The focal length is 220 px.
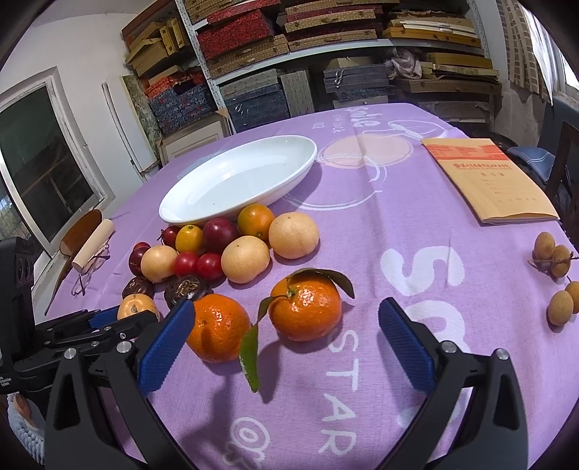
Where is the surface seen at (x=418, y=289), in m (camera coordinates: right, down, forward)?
(0.096, 0.037, 0.138)

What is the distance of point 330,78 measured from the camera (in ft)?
3.469

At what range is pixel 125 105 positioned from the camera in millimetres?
1103

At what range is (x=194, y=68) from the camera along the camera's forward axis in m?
1.440

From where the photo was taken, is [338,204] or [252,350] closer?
[252,350]

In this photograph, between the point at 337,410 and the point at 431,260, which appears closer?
the point at 337,410

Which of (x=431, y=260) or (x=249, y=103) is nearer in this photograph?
(x=431, y=260)

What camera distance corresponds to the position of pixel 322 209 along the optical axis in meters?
0.241

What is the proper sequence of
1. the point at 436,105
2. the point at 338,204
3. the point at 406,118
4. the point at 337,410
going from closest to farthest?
the point at 337,410, the point at 338,204, the point at 406,118, the point at 436,105

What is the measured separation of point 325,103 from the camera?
125.7 cm

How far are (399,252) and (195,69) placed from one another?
7.213ft

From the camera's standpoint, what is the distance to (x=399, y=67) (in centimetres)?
94.7

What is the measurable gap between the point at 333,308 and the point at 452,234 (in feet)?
0.447

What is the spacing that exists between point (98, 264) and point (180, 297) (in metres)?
0.329

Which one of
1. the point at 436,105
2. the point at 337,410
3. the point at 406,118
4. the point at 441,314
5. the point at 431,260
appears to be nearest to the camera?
the point at 337,410

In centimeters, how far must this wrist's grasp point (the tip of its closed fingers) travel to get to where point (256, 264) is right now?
5.9

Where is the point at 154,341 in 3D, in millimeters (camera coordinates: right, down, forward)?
(-51, 40, 68)

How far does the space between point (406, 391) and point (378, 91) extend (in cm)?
145.2

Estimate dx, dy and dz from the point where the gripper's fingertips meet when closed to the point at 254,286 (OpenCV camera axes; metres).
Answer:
(-0.028, 0.005, 0.057)

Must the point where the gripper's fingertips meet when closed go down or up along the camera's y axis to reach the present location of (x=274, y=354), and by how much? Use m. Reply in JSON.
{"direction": "down", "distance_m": 0.043}

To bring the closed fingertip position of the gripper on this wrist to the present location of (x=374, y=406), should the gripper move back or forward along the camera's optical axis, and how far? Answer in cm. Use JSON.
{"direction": "back", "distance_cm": 3.8}

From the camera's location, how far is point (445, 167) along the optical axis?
0.742 feet

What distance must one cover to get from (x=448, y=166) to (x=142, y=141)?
6.021 ft

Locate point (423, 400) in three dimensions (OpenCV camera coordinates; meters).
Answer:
(0.077, 0.091, 0.082)

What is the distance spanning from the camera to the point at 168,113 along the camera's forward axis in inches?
53.78

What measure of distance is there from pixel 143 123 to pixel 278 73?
3.569 ft

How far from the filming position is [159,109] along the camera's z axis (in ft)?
4.402
